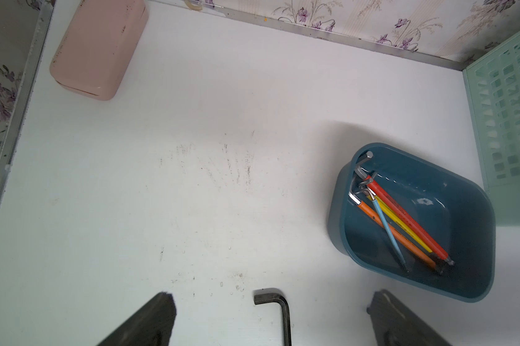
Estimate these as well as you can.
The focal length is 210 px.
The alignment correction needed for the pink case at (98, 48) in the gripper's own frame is 23.7 cm left and 11.3 cm up.
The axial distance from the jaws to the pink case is 26.7 cm.
